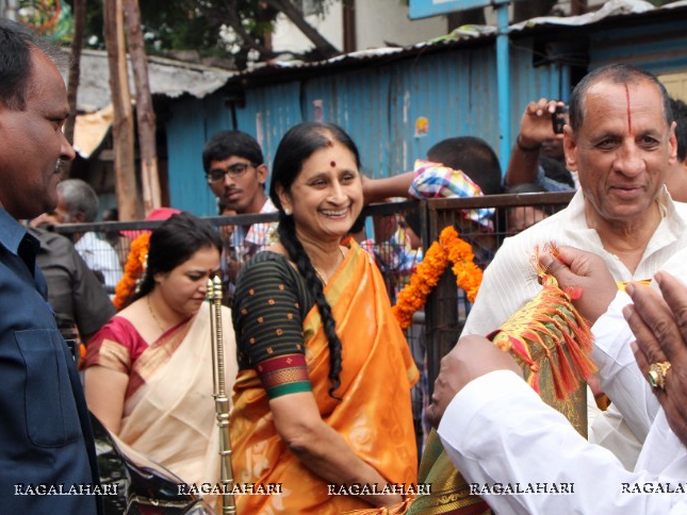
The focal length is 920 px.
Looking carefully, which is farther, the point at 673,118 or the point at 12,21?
the point at 673,118

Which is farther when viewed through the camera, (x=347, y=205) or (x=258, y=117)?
(x=258, y=117)

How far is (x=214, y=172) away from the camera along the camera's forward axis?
5.66 meters

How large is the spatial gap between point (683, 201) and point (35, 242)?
2790 millimetres

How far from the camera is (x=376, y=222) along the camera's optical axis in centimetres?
471

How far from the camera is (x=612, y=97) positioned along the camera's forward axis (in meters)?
2.99

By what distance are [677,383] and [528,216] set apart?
9.33ft

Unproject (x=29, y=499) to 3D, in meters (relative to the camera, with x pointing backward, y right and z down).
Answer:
(-1.72, -0.57, 0.44)

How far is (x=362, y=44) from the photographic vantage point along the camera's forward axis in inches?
613

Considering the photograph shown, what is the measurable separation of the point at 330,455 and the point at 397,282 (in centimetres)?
166

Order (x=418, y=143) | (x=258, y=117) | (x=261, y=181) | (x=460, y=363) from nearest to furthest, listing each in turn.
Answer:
1. (x=460, y=363)
2. (x=261, y=181)
3. (x=418, y=143)
4. (x=258, y=117)

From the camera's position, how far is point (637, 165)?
292cm

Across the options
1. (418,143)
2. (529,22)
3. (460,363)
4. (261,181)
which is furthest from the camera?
(418,143)

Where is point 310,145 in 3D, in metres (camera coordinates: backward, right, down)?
(-3.44, -0.12, -0.42)

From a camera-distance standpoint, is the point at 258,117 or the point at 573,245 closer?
the point at 573,245

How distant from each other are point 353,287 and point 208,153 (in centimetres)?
256

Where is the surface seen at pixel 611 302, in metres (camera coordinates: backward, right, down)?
(-2.02, 0.59, 0.10)

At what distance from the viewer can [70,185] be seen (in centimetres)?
726

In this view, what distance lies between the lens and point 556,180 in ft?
17.5

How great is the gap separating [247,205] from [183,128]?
7077 millimetres

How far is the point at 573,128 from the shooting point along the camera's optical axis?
3.13 metres

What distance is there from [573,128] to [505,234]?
1.03 metres

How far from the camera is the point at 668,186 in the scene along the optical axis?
12.0 ft
